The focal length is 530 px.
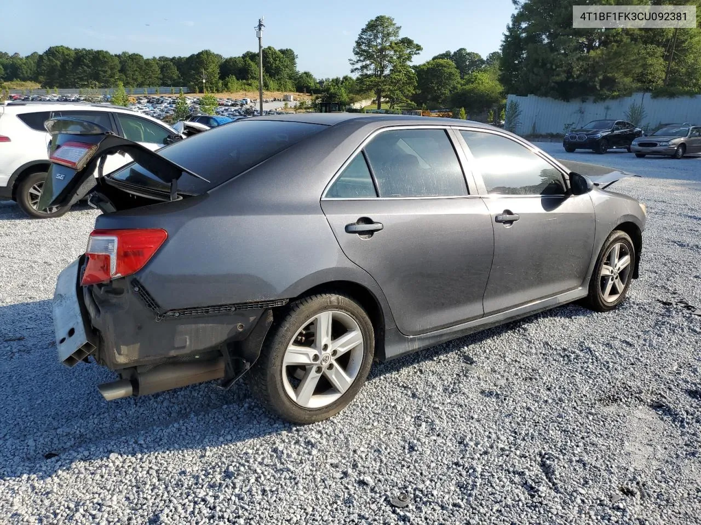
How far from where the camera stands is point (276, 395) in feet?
8.70

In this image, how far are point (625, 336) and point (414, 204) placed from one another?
7.23 feet

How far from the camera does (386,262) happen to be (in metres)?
2.86

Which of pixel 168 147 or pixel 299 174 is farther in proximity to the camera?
pixel 168 147

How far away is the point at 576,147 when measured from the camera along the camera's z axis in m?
24.5

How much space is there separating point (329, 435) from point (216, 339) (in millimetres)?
816

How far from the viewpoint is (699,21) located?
125 ft

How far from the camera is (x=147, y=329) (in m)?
2.33

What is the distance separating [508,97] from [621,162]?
2093 cm

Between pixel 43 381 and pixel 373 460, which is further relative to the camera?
pixel 43 381

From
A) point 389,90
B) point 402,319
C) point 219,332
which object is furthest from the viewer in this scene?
point 389,90

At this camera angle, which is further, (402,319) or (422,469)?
(402,319)

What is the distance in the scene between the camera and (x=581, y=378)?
135 inches

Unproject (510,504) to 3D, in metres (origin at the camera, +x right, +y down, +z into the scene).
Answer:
(0.69, 1.05, 2.29)

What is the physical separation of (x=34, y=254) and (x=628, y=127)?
26.3m

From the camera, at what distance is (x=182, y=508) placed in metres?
2.22

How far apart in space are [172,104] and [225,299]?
236 ft

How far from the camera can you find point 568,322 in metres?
4.33

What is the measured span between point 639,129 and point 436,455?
1100 inches

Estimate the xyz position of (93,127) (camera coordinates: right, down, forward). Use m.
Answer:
(-1.20, -0.63, 2.46)

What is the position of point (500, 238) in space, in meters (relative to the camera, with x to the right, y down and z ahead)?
(0.97, -0.16, 3.41)

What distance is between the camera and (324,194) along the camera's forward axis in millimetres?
2730

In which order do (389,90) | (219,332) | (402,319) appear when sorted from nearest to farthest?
1. (219,332)
2. (402,319)
3. (389,90)
